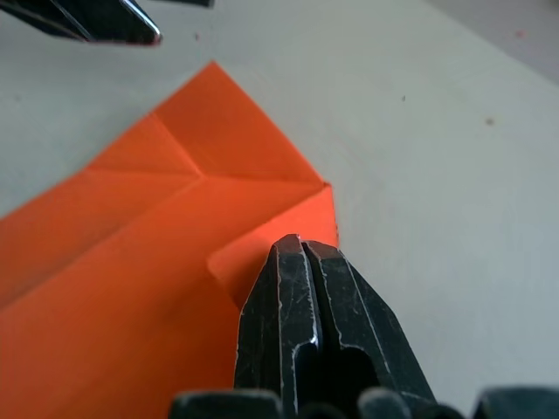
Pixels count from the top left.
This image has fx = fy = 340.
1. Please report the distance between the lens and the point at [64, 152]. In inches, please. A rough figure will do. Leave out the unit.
6
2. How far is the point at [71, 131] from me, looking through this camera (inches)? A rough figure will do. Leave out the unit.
6
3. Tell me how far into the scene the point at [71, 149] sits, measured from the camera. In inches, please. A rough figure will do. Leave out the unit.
6
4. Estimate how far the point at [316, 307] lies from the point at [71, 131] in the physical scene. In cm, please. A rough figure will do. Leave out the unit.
15
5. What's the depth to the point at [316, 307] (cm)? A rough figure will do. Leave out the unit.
6
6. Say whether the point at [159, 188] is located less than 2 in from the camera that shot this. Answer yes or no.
no
